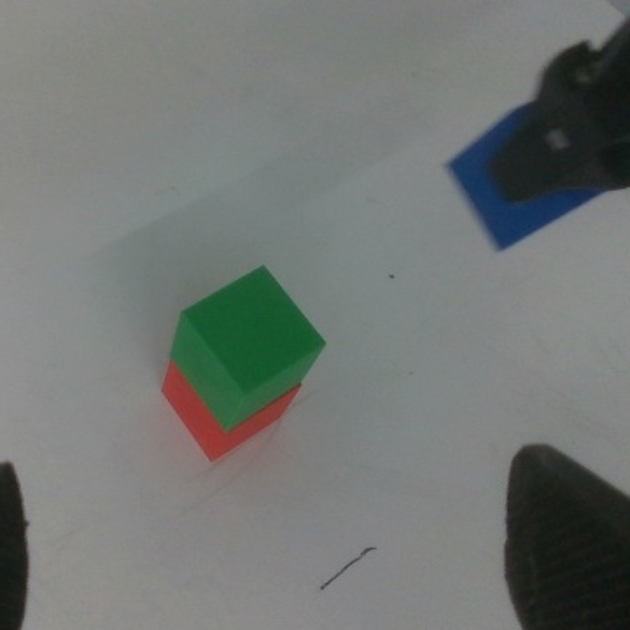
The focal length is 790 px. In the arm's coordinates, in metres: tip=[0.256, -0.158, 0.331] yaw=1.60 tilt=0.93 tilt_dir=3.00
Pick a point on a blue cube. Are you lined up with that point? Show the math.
Blue cube: pixel (489, 181)
Spot straight below the gripper: below the image
Gap right in the image ≈ 0.118 m
Gap up in the image ≈ 0.172 m
Image right, in the arm's axes = (cos(yaw), sin(yaw)) = (cos(1.60), sin(1.60)) = (-0.029, 1.000)
Image up, in the arm's axes = (-sin(yaw), cos(yaw)) = (-1.000, -0.029)
Move = gap right × image right + gap up × image up = 0.118 × (-0.029, 1.000) + 0.172 × (-1.000, -0.029) = (-0.175, 0.113) m
New position = tip + move = (0.256, -0.158) + (-0.175, 0.113) = (0.081, -0.045) m
Distance to move = √((-0.175)² + 0.113²) = 0.208 m
Lined up (within 0.02 m)? 0.208 ≥ 0.02, so no
